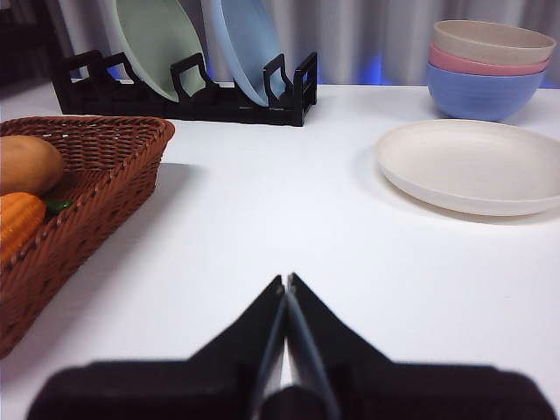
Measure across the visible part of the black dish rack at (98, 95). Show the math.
Physical span ~ 40.6 cm
Edge pixels: (54, 86), (316, 89)
Apparent span = sqrt((316 - 54)**2 + (89 - 86)**2) = 262 px
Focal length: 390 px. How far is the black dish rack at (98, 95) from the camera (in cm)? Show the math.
Distance = focal length * physical span / apparent span = 390 * 40.6 / 262 = 60.4 cm
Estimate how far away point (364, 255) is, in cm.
31.3
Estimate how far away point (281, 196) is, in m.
0.397
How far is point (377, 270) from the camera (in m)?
0.298
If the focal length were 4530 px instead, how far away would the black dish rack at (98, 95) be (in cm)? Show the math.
Distance = focal length * physical span / apparent span = 4530 * 40.6 / 262 = 702.0 cm
